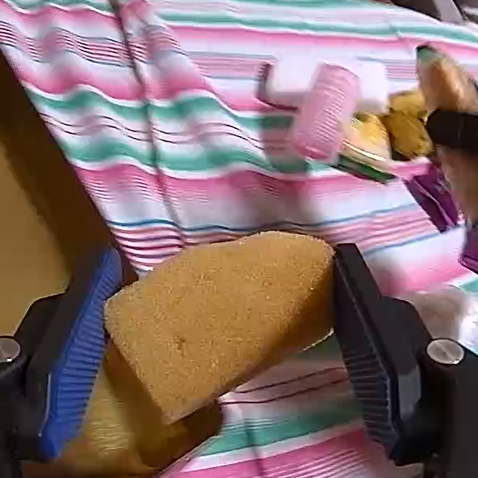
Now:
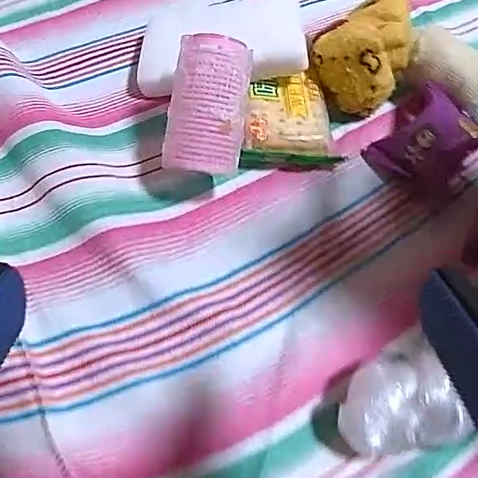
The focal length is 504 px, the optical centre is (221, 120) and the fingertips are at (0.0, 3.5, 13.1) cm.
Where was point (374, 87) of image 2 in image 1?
[423, 138]
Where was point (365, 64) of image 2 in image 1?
[422, 122]
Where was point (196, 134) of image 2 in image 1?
[322, 130]
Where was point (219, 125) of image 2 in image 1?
[338, 125]
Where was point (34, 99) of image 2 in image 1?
[199, 75]
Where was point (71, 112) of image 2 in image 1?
[219, 94]
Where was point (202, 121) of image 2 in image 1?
[330, 118]
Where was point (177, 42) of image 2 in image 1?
[310, 69]
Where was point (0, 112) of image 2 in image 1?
[173, 75]
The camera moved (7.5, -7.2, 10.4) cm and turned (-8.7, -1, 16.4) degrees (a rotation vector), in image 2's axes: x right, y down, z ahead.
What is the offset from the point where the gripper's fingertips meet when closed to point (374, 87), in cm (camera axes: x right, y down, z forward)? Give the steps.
Match in image 1: (423, 138)
Lens distortion: large, but it mostly cancels out here
With the camera's turn undone = (423, 138) rotated by (8.7, 1, -16.4) degrees = (422, 1)
Disparity in y = 1 − 87 = -86 px
Pixels from centre = 1 − 120 = -119 px
Depth = (focal length × move down − pixels from centre × move ahead) ÷ disparity = (504 × (-7.2) − (-119) × 10.4) ÷ (-86) = (-3628.8 − (-1237.6)) ÷ (-86) = -2391.2 ÷ (-86) = 27.8 cm
Right of the camera ≈ 8.8 cm
Down from the camera ≈ -1.9 cm
From the fingertips = (right, down, depth) − fingertips = (8.8, -1.9, 27.8) − (0.0, 3.5, 13.1) = (8.8, -5.4, 14.7) cm
Between the fingers? no
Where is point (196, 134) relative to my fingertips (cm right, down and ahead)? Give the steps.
Match in image 1: (322, 130)
Lens distortion: small
With the camera's turn undone = (322, 130) rotated by (8.7, 1, -16.4) degrees = (320, 23)
Disparity in x = 320 − 196 = 124 px
Pixels from centre = 320 − 221 = 99 px
Depth = (focal length × move right − pixels from centre × move ahead) ÷ disparity = (504 × 7.5 − 99 × 10.4) ÷ 124 = (3780 − 1029.6) ÷ 124 = 2750.4 ÷ 124 = 22.2 cm
Right of the camera = (x − centre x) × depth ÷ focal length = (196 − 221) × 22.2 ÷ 504 = -1.1 cm
Down from the camera = (y − centre y) × depth ÷ focal length = (134 − 120) × 22.2 ÷ 504 = 0.6 cm
From the fingertips = (right, down, depth) − fingertips = (-1.1, 0.6, 22.2) − (0.0, 3.5, 13.1) = (-1.1, -2.9, 9.1) cm
Between the fingers? no
